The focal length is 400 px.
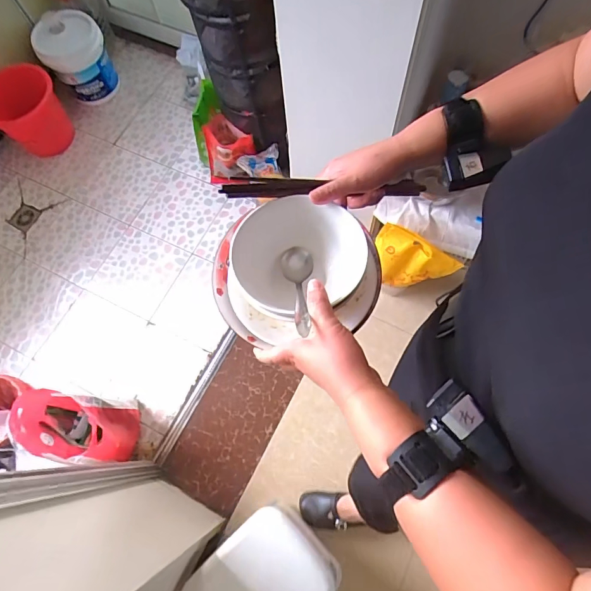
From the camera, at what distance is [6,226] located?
66.79 inches

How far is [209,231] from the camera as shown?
65.73 inches

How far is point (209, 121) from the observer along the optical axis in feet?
4.716

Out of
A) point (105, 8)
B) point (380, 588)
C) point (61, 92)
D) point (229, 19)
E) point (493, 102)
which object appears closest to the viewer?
point (493, 102)

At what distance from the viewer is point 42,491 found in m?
0.727

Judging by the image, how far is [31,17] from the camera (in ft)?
5.426

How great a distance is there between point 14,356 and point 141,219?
694 millimetres

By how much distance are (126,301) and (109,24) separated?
1.352 m

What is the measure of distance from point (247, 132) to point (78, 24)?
90.4cm

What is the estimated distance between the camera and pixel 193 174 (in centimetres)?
173.2

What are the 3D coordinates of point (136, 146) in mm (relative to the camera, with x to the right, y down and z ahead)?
(-711, -671, 1812)

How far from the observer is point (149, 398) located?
56.98 inches

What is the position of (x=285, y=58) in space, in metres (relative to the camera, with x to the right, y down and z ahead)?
(-0.020, -0.485, 0.818)

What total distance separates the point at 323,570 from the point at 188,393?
709mm

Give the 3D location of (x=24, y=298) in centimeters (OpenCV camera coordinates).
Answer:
(-105.2, 1.0, 158.5)

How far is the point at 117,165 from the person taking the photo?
70.42 inches

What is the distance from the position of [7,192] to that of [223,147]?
40.84 inches

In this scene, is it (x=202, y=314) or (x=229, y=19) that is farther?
(x=202, y=314)

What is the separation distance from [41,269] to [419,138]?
164.7 centimetres

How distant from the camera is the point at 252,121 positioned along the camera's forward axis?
54.42 inches

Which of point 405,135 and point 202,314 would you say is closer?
point 405,135

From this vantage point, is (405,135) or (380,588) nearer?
(405,135)

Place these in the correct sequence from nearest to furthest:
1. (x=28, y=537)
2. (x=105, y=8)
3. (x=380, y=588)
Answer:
(x=28, y=537)
(x=380, y=588)
(x=105, y=8)
